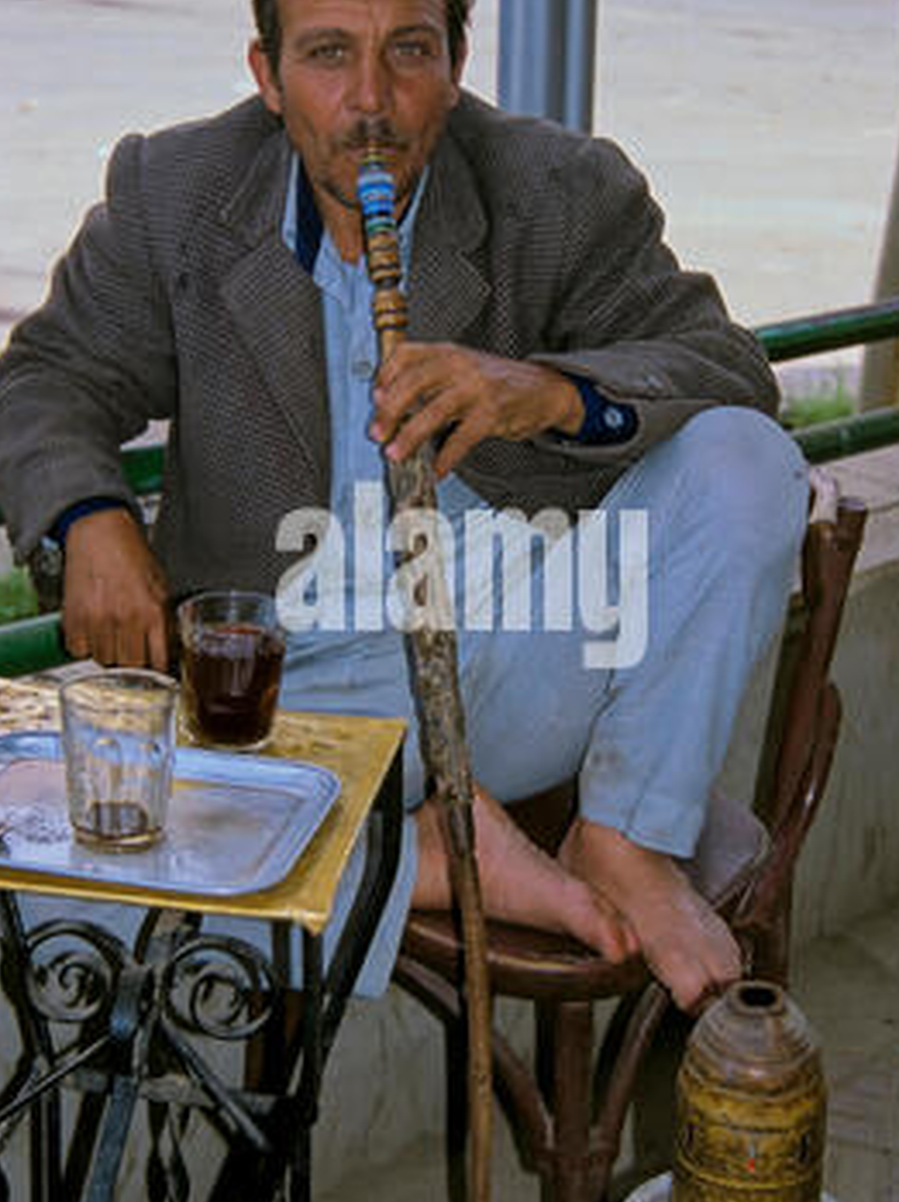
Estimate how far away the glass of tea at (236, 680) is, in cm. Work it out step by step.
Opposite edges: (231, 592), (232, 748)
Actual size ≈ 14.5 cm
Size in the image = √((232 − 231)² + (748 − 592)²) = 156 px
Focal length ≈ 2120 px
Depth = focal length × actual size / size in the image = 2120 × 14.5 / 156 = 197.1 cm
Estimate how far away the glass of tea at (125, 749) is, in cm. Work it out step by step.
Opposite edges: (117, 669), (117, 851)
Actual size ≈ 15.5 cm
Size in the image = 851 − 669 = 182 px
Depth = focal length × actual size / size in the image = 2120 × 15.5 / 182 = 180.5 cm
